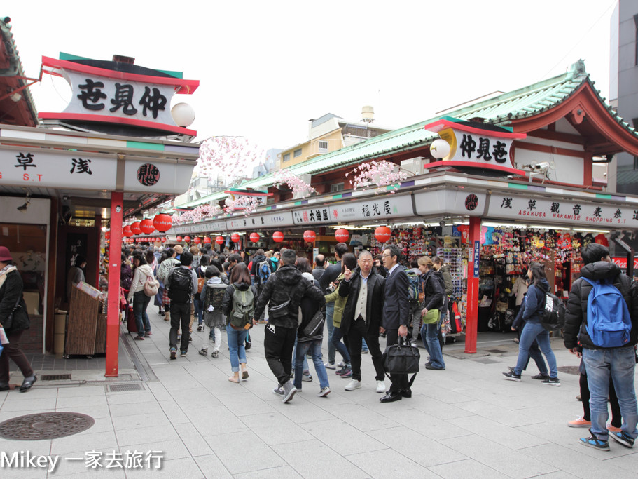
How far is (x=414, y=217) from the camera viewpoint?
1081cm

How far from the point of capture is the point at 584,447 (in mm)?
5168

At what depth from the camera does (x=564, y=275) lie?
14.2m

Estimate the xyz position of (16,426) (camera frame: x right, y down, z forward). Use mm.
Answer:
(-3347, 2068, 5216)

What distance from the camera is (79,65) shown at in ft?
23.3

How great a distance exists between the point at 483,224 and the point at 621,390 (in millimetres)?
6847

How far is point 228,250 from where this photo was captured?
26074 millimetres

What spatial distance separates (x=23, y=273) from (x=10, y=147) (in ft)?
10.1

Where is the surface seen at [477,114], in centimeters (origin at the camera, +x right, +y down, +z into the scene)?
(467, -367, 1420)

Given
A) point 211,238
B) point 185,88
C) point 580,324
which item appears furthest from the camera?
point 211,238

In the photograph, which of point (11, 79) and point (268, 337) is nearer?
point (268, 337)

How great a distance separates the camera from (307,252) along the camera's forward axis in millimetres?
19822

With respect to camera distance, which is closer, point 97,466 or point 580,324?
point 97,466

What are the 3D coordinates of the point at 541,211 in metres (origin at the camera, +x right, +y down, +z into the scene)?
(5.07, -0.64, 11.07)

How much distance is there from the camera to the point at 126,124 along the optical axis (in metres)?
7.49

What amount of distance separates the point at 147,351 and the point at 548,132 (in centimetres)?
1163

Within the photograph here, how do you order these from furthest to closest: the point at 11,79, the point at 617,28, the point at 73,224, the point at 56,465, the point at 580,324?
the point at 617,28
the point at 73,224
the point at 11,79
the point at 580,324
the point at 56,465

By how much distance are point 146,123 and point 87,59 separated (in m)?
1.25

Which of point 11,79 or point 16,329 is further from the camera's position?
point 11,79

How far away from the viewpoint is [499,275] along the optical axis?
12.8m

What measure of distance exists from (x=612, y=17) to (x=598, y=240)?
14481mm

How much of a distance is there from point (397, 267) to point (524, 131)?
689 centimetres

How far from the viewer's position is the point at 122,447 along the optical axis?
480 centimetres
